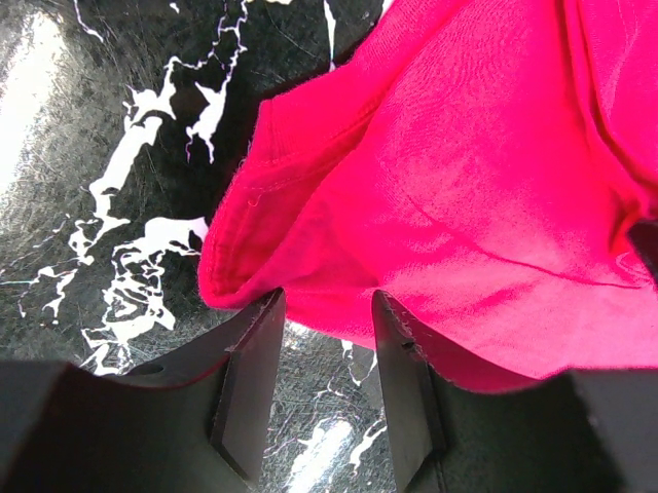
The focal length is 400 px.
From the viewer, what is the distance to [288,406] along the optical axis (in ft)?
0.588

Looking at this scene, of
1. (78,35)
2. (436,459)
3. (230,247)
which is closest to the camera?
(436,459)

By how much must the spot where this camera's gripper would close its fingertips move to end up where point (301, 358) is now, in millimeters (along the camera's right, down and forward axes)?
(-10, 27, 22)

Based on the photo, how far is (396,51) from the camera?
12.8 centimetres

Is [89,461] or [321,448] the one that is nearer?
[89,461]

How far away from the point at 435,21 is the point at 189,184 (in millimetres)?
95

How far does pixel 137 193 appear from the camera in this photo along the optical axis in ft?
0.392

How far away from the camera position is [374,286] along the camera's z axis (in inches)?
6.21

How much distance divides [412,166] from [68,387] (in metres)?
0.128

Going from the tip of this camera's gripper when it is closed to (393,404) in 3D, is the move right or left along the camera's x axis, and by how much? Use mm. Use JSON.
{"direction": "right", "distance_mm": 20}

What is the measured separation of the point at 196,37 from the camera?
0.109 meters

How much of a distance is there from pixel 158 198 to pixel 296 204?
44 mm

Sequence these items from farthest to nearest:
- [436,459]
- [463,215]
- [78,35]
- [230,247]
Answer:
1. [463,215]
2. [230,247]
3. [78,35]
4. [436,459]

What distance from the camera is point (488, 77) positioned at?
0.145m

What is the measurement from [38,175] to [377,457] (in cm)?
20.6

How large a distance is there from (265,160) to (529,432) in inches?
4.14

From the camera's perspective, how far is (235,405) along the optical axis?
0.090 metres

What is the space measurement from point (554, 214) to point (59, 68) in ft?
0.640

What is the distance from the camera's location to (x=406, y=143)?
0.141 metres

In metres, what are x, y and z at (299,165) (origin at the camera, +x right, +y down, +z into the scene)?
(-0.010, -0.028, 0.131)

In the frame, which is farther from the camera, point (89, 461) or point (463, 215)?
point (463, 215)

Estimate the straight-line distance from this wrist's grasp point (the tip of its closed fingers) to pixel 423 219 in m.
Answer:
0.049

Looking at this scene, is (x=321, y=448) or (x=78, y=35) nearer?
(x=78, y=35)

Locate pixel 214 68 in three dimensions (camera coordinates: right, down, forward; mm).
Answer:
(-33, -52, 114)

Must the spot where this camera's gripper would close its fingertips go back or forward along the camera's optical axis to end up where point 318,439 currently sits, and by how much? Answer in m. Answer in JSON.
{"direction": "forward", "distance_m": 0.047}

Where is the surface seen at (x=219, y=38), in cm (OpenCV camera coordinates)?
(-3.1, -5.9, 11.1)

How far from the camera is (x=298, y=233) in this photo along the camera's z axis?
139 millimetres
